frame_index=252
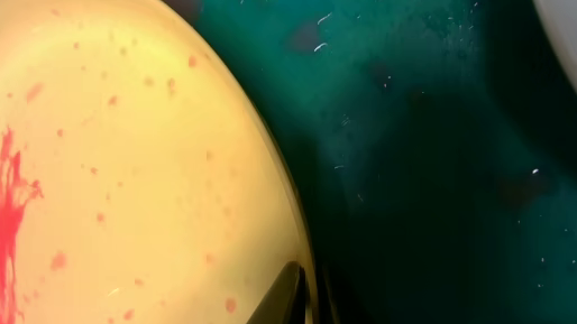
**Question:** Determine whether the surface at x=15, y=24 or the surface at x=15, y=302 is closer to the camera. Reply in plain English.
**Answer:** Out of the surface at x=15, y=24 and the surface at x=15, y=302, closest to the camera is the surface at x=15, y=24.

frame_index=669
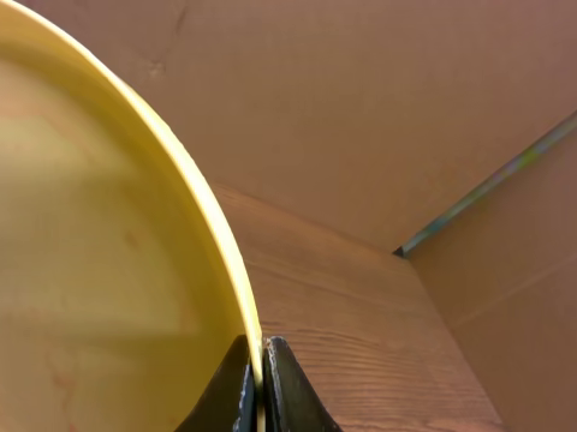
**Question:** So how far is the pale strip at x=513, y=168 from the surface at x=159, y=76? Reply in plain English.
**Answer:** A straight line from the pale strip at x=513, y=168 to the surface at x=159, y=76 would be 70.3 cm long.

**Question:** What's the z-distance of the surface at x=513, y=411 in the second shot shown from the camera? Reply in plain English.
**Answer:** The distance between the lens and the surface at x=513, y=411 in the second shot shown is 70.4 cm.

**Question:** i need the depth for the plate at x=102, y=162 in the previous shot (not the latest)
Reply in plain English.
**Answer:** Along the camera's viewing axis, the plate at x=102, y=162 in the previous shot (not the latest) is 12.7 cm out.

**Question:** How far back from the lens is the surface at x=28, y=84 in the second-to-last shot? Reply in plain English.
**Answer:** Measured from the camera, the surface at x=28, y=84 in the second-to-last shot is 13.9 cm away.

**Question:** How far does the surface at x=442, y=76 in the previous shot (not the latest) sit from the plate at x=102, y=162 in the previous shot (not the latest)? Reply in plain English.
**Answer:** Between the plate at x=102, y=162 in the previous shot (not the latest) and the surface at x=442, y=76 in the previous shot (not the latest), the distance is 11.0 cm.

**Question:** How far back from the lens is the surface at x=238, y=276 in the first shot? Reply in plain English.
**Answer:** In camera coordinates, the surface at x=238, y=276 in the first shot has a depth of 10.9 cm.

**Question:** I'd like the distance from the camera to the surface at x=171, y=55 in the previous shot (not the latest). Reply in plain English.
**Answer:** From where the picture was taken, the surface at x=171, y=55 in the previous shot (not the latest) is about 11.0 cm away.

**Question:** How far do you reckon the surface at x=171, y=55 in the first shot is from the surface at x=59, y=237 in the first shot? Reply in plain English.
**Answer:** The real-world distance between the surface at x=171, y=55 in the first shot and the surface at x=59, y=237 in the first shot is approximately 8.3 cm.

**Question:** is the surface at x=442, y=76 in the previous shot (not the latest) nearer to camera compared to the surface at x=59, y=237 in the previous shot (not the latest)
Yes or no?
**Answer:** Yes.

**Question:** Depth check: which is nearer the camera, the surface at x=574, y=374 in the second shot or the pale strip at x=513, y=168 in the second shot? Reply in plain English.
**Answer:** The surface at x=574, y=374 in the second shot and the pale strip at x=513, y=168 in the second shot differ in depth, and the closer of them is the surface at x=574, y=374 in the second shot.

